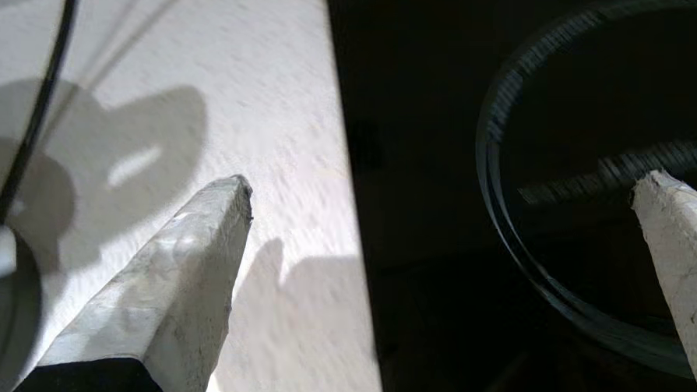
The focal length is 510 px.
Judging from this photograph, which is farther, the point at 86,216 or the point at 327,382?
the point at 86,216

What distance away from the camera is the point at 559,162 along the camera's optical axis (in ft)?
0.791

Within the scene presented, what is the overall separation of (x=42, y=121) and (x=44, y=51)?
0.216 feet

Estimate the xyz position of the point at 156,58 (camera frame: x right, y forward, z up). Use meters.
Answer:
(-0.122, 0.339, 0.088)

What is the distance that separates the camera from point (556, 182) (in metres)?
0.237

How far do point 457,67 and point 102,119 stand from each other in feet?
0.714

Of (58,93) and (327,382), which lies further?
(58,93)

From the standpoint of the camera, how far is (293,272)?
0.251 meters

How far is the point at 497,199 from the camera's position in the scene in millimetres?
240

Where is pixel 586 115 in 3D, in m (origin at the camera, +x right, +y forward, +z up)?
(0.122, 0.249, 0.041)

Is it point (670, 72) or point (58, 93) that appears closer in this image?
point (670, 72)

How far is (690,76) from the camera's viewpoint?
0.243 metres

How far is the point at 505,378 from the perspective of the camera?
0.206 meters

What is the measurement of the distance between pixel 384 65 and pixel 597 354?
190 mm

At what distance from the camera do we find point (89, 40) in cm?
36.2

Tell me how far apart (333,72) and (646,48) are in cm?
17.3

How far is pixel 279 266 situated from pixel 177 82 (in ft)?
0.479

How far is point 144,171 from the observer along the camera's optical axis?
0.980ft

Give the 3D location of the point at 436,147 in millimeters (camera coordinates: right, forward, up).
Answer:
(46, 263, 25)

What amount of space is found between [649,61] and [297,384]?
241 millimetres

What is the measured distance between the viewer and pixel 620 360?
0.195 metres
